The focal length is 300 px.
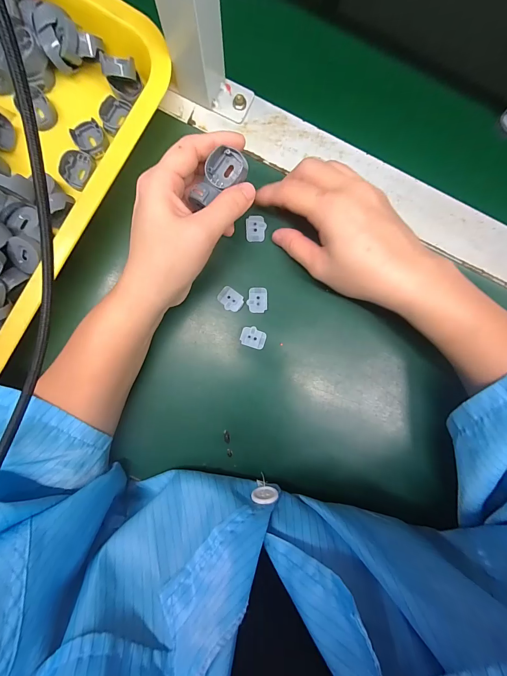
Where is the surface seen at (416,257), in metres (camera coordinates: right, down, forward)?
(0.108, -0.054, 0.197)

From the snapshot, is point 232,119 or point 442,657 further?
point 232,119

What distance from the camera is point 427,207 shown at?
26.2 centimetres

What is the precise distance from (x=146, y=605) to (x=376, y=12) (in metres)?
1.654

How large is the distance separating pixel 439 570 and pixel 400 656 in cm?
4.9

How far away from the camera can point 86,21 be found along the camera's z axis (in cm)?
23.1

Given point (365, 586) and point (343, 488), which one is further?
point (343, 488)

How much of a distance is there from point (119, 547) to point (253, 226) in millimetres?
258

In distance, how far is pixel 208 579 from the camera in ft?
0.576

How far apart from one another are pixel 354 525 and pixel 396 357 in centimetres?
13.8

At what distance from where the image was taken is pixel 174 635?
0.164m

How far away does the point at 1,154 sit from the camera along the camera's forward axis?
24.2 cm

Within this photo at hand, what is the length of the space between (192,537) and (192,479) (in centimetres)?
3.9

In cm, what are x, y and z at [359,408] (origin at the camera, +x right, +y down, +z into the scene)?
(9.4, 6.2, 25.9)

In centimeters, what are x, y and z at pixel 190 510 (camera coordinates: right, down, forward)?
(-4.5, 12.4, 21.2)

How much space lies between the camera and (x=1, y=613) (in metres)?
0.141

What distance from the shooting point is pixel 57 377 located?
0.668ft

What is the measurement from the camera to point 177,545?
0.199 m

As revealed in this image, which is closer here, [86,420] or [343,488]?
[86,420]

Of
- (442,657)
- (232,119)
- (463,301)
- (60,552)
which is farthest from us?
(232,119)

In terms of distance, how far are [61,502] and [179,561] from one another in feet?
0.281

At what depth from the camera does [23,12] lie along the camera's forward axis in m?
0.225

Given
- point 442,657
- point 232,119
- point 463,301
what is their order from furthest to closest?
point 232,119
point 463,301
point 442,657
